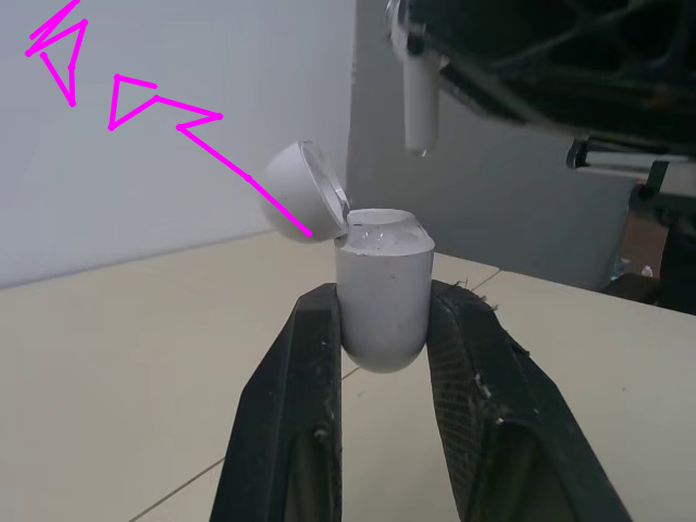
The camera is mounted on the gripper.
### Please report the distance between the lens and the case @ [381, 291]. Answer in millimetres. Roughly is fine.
81

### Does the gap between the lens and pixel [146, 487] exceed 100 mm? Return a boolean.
True

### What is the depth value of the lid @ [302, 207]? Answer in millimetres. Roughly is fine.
80

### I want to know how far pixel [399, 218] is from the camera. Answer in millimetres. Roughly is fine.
86

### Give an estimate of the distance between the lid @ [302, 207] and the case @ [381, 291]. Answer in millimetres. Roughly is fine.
22

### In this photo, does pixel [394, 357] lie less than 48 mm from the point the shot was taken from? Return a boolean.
False

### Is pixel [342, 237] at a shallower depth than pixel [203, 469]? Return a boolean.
True

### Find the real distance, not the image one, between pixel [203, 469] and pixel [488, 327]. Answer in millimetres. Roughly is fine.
229

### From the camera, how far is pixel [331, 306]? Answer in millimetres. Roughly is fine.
83

